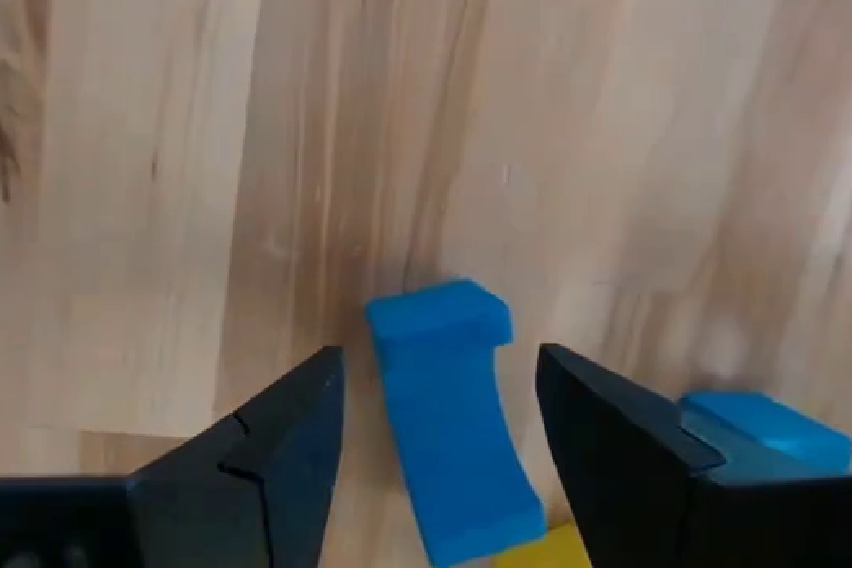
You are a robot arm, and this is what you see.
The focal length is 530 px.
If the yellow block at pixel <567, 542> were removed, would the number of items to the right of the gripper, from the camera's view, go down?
yes
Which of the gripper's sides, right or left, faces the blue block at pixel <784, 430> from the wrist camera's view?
right
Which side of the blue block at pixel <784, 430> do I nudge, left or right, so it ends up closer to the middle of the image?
right
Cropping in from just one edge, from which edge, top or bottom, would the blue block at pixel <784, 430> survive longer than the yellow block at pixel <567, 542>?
bottom
